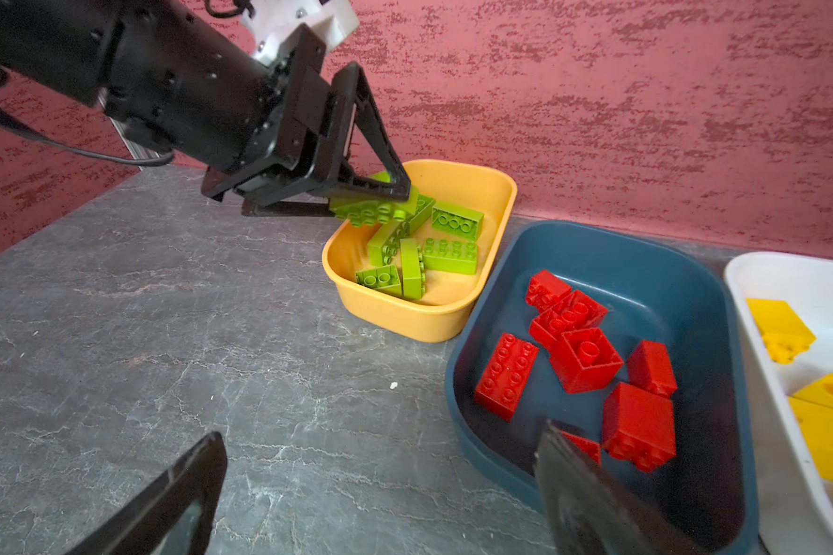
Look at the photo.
Operator: Suppose the right side of the image were blacked out. Would the part of the dark teal-blue tub @ [668, 303] be hidden?
Robot: yes
Operator: Which half of the photo could be discarded by mistake without losing the part of the dark teal-blue tub @ [668, 303], left or right?
Robot: left
